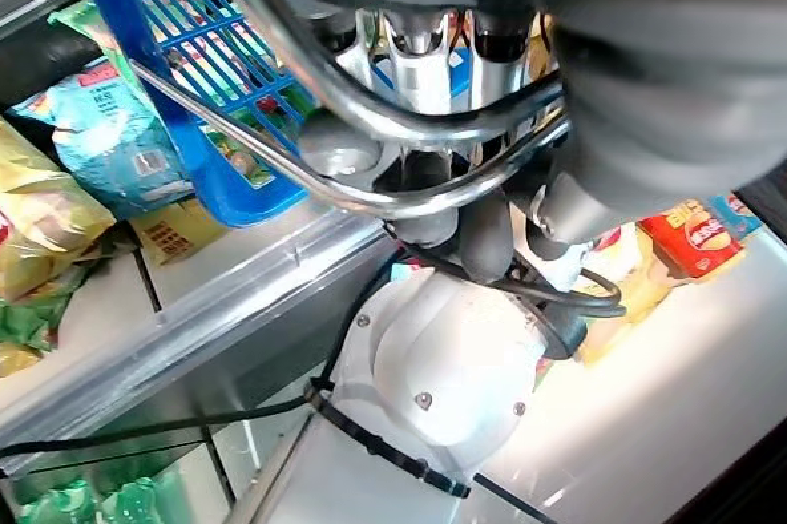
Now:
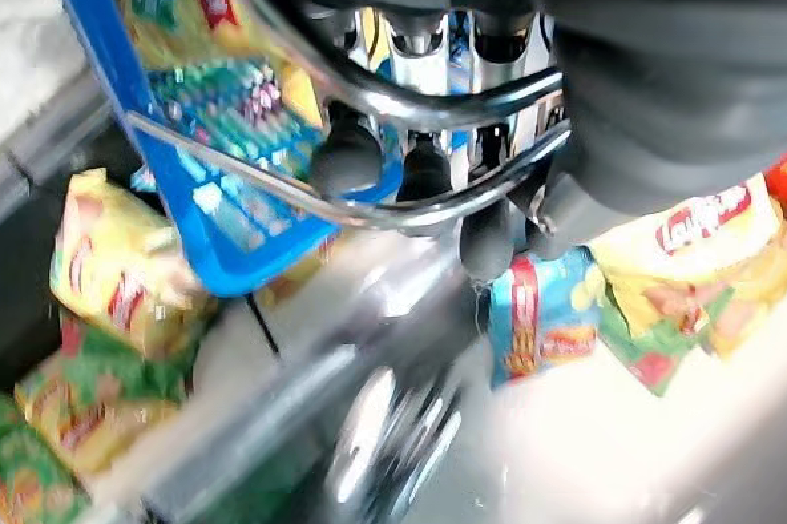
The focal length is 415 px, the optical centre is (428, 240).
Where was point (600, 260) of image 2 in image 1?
hidden
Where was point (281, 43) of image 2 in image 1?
moved
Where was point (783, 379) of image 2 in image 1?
[633, 390]
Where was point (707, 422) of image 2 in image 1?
[566, 421]
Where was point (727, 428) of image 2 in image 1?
[581, 428]
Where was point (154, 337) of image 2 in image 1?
[17, 279]
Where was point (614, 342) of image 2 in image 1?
hidden
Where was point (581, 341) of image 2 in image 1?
hidden
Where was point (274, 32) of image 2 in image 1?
moved
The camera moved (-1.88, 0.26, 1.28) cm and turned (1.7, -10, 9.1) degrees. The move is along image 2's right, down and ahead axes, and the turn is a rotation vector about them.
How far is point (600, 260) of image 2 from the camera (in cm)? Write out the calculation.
In image 1: hidden, so can't triangulate
Depth by eye ≈ 41.5 cm
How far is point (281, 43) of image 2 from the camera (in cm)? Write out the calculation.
In image 1: it moved, so can't triangulate
Depth by eye ≈ 8.1 cm
